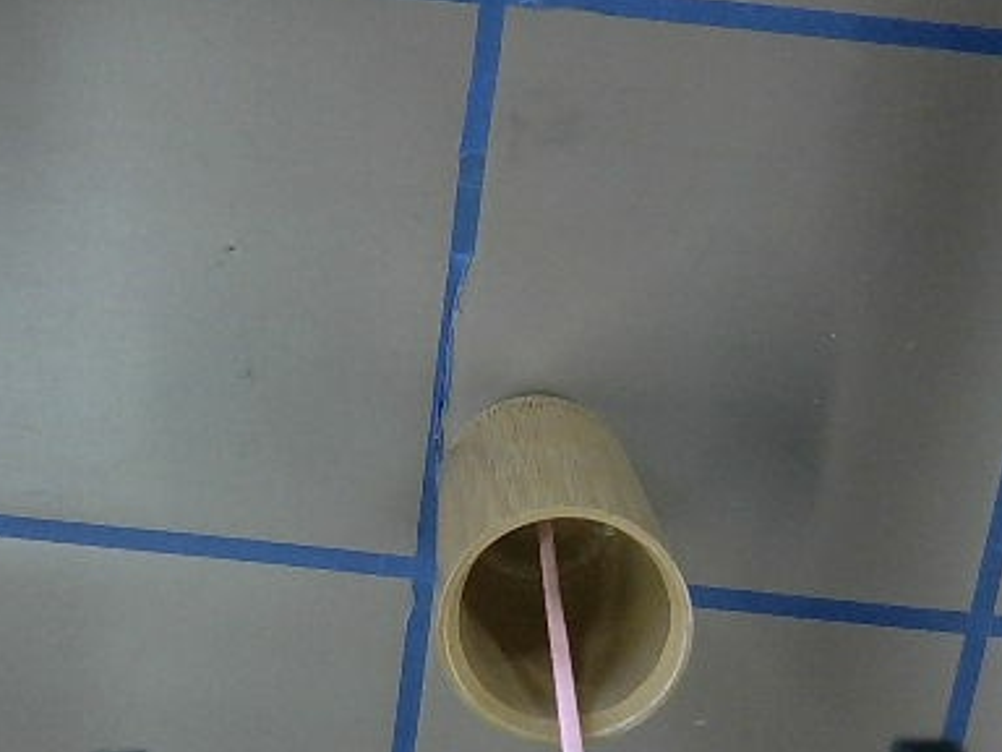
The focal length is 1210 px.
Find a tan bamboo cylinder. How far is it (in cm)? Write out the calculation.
Location: (536, 463)
Edge pixels: (442, 567), (677, 567)
Span in pixels = 677 - 442 = 235 px
Real span: about 7.4 cm
Distance from the camera = focal length * real span / span in pixels = 1210 * 7.4 / 235 = 38.1 cm
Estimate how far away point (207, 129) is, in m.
0.476
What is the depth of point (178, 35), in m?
0.469
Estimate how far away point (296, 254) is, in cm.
48.7
